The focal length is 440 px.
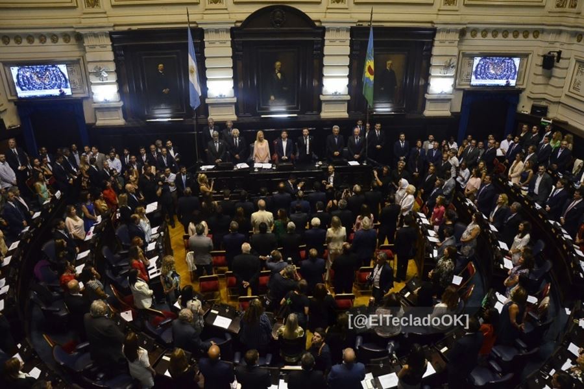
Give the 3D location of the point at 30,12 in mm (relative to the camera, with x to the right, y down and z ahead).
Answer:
(-7546, -5237, 12781)

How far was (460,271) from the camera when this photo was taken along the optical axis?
8.45 metres

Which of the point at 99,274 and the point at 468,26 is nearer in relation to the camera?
the point at 99,274

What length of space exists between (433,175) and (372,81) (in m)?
3.15

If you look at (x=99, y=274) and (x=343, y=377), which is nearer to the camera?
(x=343, y=377)

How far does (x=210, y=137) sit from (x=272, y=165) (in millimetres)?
2360

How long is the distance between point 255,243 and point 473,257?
448 centimetres

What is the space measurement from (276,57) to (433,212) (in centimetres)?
699

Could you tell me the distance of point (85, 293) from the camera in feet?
22.6

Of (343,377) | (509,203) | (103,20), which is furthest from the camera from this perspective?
(103,20)

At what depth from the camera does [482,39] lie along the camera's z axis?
1434 centimetres

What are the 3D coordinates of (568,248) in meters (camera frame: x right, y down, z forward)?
(5.26, 1.02, 8.43)

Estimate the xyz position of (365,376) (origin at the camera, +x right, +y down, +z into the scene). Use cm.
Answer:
(97, 240, 584)

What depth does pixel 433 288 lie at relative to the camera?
694 cm

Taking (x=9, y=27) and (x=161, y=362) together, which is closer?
(x=161, y=362)

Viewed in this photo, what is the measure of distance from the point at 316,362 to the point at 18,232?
7768mm

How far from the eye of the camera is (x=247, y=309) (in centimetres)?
609

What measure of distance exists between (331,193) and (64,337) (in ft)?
21.4

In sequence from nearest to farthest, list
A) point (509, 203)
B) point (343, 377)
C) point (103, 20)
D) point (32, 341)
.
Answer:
point (343, 377) < point (32, 341) < point (509, 203) < point (103, 20)

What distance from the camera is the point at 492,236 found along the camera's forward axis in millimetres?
8945

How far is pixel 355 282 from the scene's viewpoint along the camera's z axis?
8852mm

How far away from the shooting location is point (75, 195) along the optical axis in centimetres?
1211

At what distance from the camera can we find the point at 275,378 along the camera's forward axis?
5816mm
